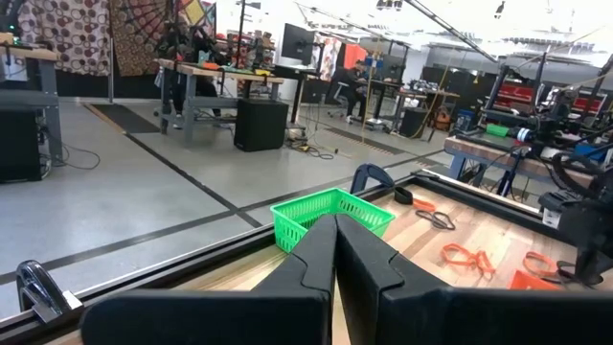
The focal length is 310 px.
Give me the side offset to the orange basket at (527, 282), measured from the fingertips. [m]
0.243 m right
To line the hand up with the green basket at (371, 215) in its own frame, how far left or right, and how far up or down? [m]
0.083 m right, 0.160 m down
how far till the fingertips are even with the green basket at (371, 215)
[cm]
About 32.2 cm
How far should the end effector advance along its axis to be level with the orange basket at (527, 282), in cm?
About 19.7 cm
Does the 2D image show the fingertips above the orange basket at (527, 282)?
Yes
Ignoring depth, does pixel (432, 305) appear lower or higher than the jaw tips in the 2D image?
Lower
